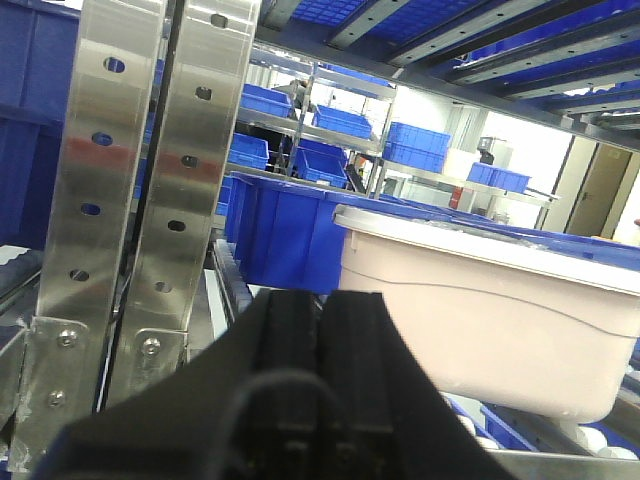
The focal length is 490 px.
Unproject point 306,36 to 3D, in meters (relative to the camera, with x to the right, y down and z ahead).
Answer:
(-0.003, -0.360, 0.987)

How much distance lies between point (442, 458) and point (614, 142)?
151.0 centimetres

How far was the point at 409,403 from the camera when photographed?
7.8 cm

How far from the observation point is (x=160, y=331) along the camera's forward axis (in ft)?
1.29

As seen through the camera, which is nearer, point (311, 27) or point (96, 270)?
point (96, 270)

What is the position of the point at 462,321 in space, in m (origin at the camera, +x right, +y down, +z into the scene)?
(0.142, 0.096, 0.454)

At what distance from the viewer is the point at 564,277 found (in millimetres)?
436

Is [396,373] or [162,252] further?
[162,252]

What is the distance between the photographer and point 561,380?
46.1 centimetres

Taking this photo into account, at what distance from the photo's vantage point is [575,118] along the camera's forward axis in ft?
3.81

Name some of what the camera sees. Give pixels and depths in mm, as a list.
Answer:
- white bin (491, 320): 452 mm
- blue bin (290, 234): 793 mm

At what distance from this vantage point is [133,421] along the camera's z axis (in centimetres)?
6.3

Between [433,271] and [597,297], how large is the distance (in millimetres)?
146

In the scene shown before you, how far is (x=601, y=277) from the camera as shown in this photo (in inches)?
17.13

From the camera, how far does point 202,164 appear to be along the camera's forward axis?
362 mm

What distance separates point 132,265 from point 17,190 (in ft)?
1.07

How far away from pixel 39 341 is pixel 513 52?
3.039ft

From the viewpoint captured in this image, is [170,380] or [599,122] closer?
[170,380]
